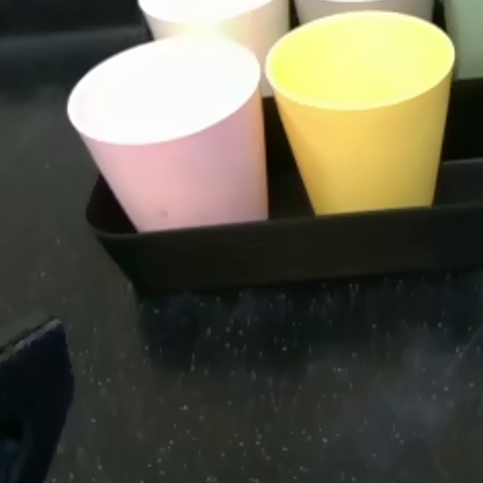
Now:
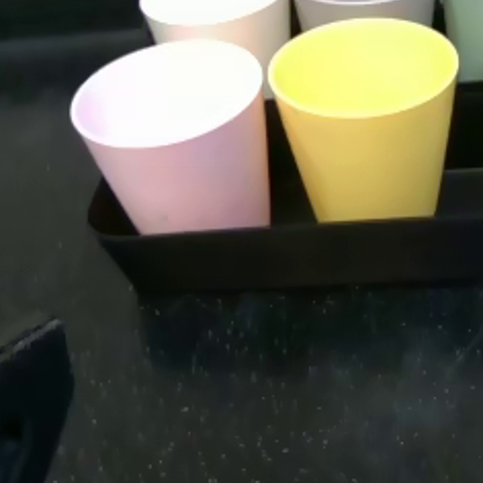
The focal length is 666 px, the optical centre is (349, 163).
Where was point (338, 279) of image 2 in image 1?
[337, 277]
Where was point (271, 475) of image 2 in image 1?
[270, 474]
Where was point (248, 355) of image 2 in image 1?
[247, 353]
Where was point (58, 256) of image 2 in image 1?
[56, 254]
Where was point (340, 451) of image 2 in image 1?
[340, 449]
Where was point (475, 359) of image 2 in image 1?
[475, 357]
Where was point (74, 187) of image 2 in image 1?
[72, 184]
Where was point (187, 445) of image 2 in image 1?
[185, 443]
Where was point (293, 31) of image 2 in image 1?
[291, 27]
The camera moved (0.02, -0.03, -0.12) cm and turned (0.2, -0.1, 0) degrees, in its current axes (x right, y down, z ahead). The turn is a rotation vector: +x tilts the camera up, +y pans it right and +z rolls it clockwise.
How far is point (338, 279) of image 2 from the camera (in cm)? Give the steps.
In image 1: (337, 277)
Lens distortion: small
Without the rotation = (337, 277) rotated by (-0.2, 0.1, 0) degrees = (338, 279)
Disparity in x = 338 − 338 = 0 px, too small to triangulate
Depth by eye ≈ 28.4 cm
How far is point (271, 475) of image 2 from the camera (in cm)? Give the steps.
In image 1: (270, 474)
Lens distortion: small
Without the rotation = (270, 474) rotated by (-0.2, 0.1, 0) degrees = (271, 477)
Disparity in y = 477 − 475 = 2 px, too small to triangulate
Depth by eye ≈ 22.6 cm
